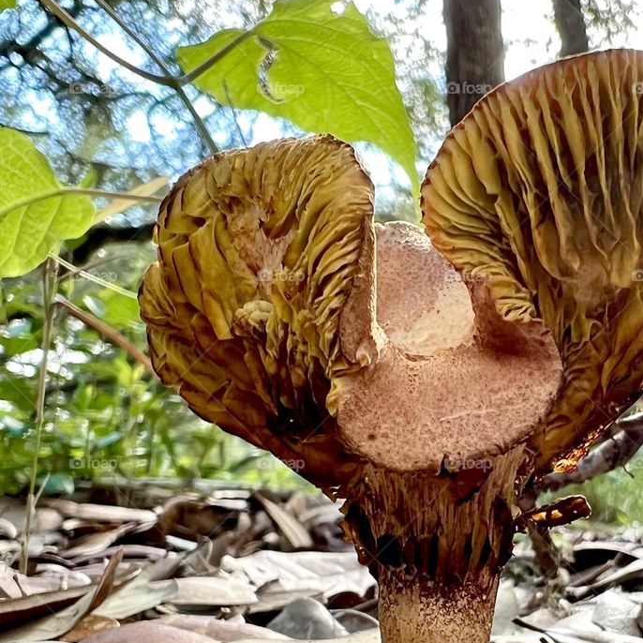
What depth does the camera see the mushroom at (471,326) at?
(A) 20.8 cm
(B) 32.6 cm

A

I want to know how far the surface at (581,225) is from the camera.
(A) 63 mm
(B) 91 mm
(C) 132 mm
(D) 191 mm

D

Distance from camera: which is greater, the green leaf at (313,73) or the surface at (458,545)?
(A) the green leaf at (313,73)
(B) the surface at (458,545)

A

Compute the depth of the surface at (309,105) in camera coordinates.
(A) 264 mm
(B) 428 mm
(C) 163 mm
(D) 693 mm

A

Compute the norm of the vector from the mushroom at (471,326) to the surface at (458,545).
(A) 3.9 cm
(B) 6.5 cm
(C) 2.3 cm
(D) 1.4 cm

A

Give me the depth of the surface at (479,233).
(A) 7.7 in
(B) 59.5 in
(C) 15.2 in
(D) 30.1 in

A

